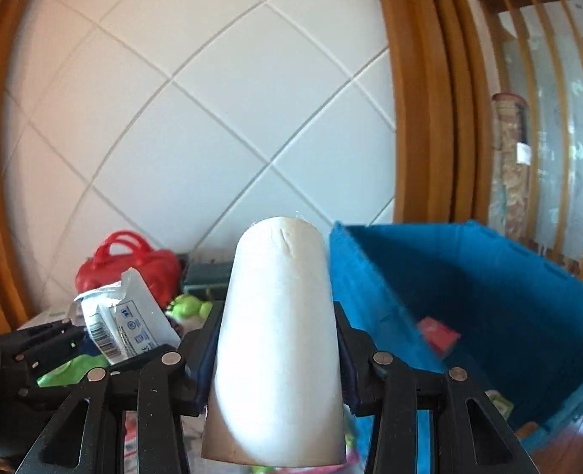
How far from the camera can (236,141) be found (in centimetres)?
73.6

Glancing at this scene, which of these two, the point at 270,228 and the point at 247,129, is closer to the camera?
the point at 270,228

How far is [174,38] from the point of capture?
0.58 meters

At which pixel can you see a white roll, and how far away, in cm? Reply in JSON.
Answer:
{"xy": [278, 331], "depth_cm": 8.2}

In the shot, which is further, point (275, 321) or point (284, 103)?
point (284, 103)

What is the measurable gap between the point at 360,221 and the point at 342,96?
439 millimetres

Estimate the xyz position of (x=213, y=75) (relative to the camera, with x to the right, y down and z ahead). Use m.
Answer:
(-0.227, -0.490, 0.658)

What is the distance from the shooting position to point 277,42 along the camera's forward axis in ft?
2.20

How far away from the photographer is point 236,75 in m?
0.68

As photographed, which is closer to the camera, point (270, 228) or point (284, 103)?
point (270, 228)

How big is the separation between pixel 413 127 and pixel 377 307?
27.66 inches

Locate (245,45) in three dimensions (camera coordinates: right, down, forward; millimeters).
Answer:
(-133, -597, 650)

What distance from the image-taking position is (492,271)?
476mm

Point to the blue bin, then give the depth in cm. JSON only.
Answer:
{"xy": [495, 289], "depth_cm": 46.1}

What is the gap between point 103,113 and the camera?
1.953 feet

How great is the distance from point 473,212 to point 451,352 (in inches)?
24.98

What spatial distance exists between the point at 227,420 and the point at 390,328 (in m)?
0.22

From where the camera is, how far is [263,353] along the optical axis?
3.00 inches

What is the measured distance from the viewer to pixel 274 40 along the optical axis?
2.181 ft
